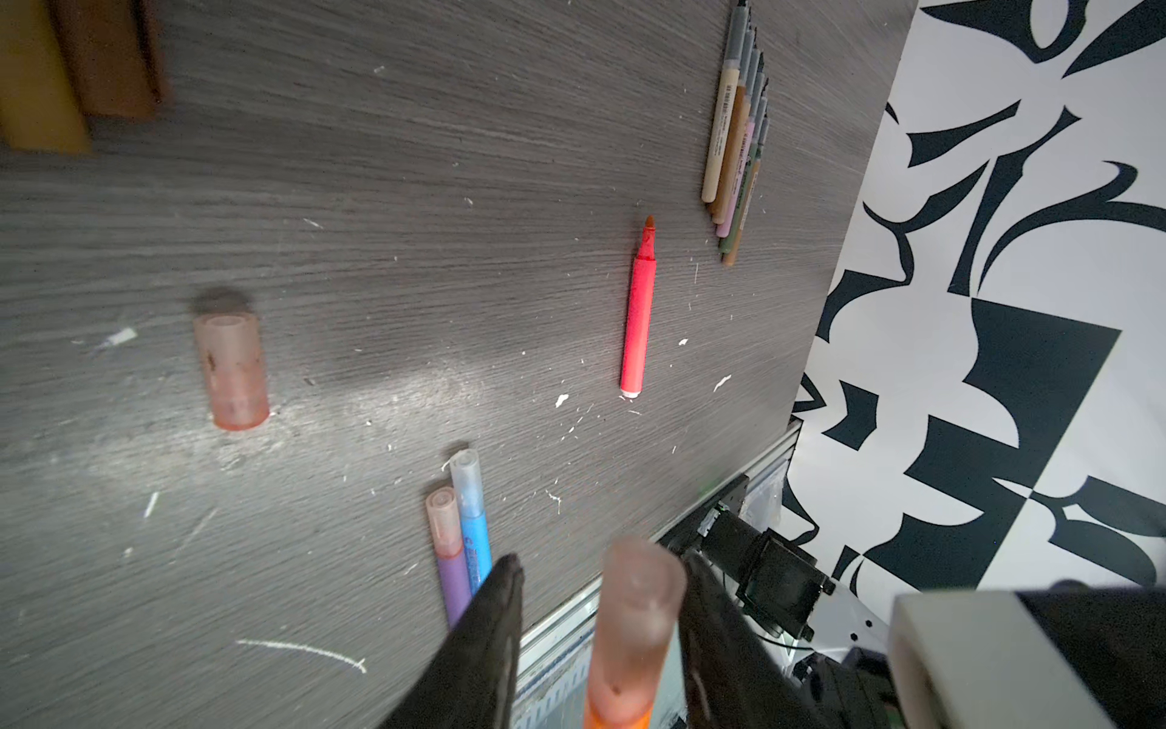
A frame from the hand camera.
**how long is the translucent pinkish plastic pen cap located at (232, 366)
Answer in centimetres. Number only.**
3.7

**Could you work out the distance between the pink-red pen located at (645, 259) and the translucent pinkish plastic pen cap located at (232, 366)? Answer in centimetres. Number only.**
21.1

